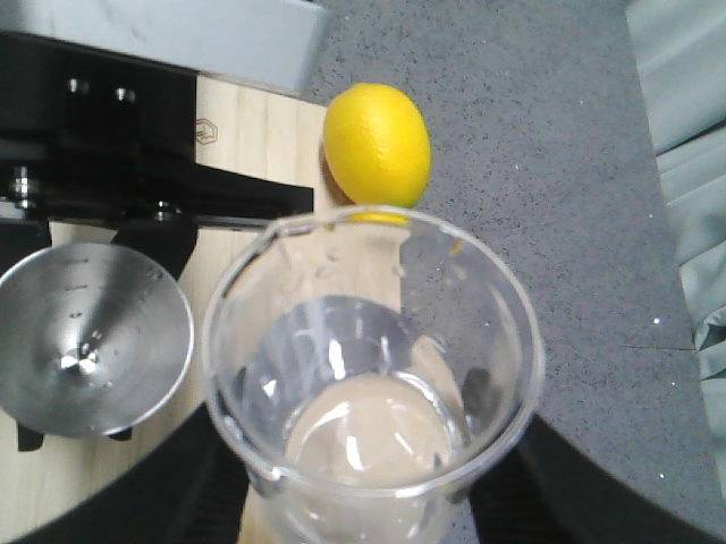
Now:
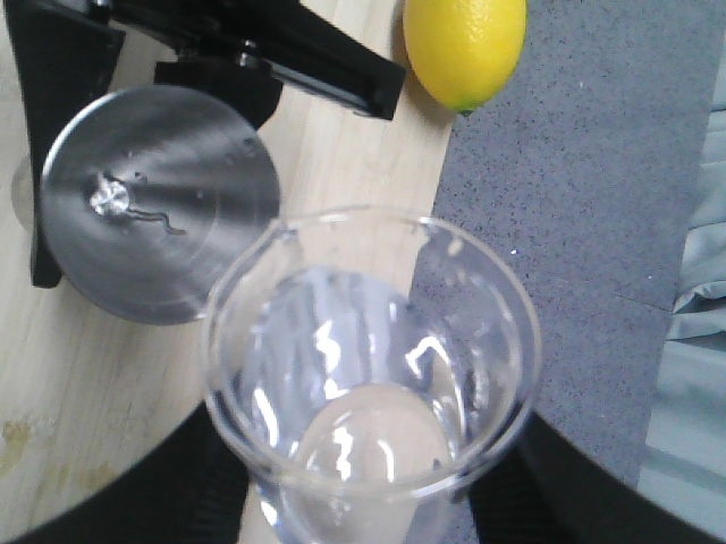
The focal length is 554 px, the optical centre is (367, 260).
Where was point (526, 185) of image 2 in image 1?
hidden
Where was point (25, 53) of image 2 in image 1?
moved
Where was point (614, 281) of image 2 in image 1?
[619, 334]
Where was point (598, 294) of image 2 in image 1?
[607, 350]
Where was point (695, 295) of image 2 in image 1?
[710, 326]
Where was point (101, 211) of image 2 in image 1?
moved
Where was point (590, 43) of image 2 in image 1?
[513, 132]
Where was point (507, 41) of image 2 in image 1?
[413, 150]
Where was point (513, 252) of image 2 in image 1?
hidden
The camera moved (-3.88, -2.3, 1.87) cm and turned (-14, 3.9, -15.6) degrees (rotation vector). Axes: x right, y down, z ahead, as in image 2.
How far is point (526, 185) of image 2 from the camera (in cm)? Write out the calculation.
Match in image 1: hidden, so can't triangulate
Estimated depth: about 42.0 cm
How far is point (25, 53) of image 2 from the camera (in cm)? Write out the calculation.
Match in image 1: it moved, so can't triangulate
Estimated depth: about 11.6 cm
